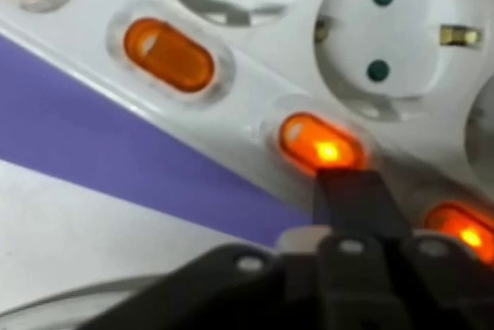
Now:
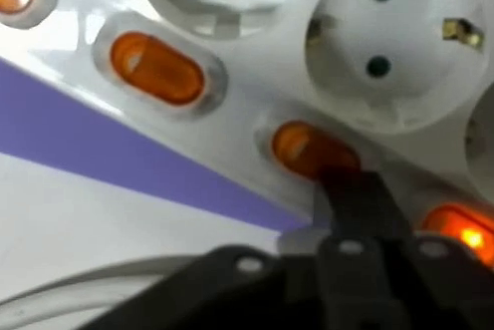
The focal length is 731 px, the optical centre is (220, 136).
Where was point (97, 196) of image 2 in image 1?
[90, 208]
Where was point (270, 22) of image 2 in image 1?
[279, 17]
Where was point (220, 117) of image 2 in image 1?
[228, 106]
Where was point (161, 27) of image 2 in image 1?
[176, 14]
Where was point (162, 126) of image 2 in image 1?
[171, 114]
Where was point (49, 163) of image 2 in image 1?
[44, 171]
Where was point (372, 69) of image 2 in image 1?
[373, 73]
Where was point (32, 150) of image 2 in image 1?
[28, 157]
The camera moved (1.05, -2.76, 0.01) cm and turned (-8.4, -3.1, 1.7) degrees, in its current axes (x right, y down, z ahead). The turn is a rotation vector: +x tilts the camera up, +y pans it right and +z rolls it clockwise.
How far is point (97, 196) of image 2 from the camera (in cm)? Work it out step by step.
In image 1: (90, 208)
Lens distortion: small
With the camera's turn undone = (90, 208) rotated by (8.4, 3.1, -1.7) degrees = (132, 104)
Parallax in y = 104 - 196 = -92 px
Pixels from centre = 104 - 136 = -32 px
Depth = (focal length * move down - pixels from centre * move ahead) / parallax = (731 * (-2.76) - (-32) * 0.01) / (-92) = (-2017.56 - (-0.32)) / (-92) = -2017.24 / (-92) = 21.9 cm
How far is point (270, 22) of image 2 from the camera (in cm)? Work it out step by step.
In image 1: (279, 17)
Lens distortion: small
With the camera's turn undone = (279, 17) rotated by (8.4, 3.1, -1.7) degrees = (317, -100)
Parallax in y = -100 - 22 = -122 px
Pixels from centre = -100 - 136 = -236 px
Depth = (focal length * move down - pixels from centre * move ahead) / parallax = (731 * (-2.76) - (-236) * 0.01) / (-122) = (-2017.56 - (-2.36)) / (-122) = -2015.2 / (-122) = 16.5 cm
